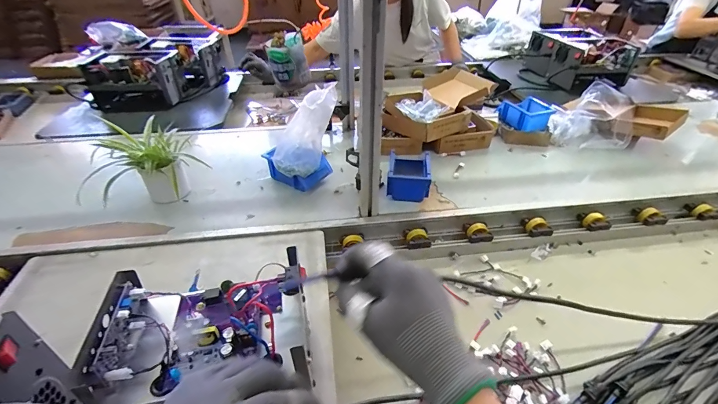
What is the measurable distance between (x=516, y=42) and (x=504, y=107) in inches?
37.31

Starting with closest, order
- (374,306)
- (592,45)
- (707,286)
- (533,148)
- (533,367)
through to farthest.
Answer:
(374,306)
(533,367)
(707,286)
(533,148)
(592,45)

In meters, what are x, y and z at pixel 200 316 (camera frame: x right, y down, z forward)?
(-0.199, 0.144, 0.435)

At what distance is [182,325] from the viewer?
1.408 ft

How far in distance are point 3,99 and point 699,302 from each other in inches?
97.89

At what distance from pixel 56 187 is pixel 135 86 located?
1.510ft

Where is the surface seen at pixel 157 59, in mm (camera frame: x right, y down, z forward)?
(-803, -568, 1387)

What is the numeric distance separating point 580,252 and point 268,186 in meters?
0.80

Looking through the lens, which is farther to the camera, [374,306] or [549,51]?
[549,51]

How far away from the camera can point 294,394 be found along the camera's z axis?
0.870 ft

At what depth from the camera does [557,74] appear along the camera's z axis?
1.41m

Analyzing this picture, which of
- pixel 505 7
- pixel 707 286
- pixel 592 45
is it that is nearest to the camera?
pixel 707 286

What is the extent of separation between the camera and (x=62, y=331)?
715 millimetres

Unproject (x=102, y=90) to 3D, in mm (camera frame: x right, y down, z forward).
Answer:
(-952, -414, 1290)

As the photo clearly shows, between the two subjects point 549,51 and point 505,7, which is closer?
point 549,51

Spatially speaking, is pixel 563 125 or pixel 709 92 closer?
pixel 563 125

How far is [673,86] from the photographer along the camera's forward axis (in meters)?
1.69

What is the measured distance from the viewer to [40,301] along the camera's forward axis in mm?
699

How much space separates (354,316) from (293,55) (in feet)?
1.36

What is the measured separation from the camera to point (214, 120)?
1.32m

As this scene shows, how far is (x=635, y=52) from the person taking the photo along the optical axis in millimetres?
1373

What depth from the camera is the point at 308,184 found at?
89.1 cm

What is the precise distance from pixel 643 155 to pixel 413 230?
0.85 meters
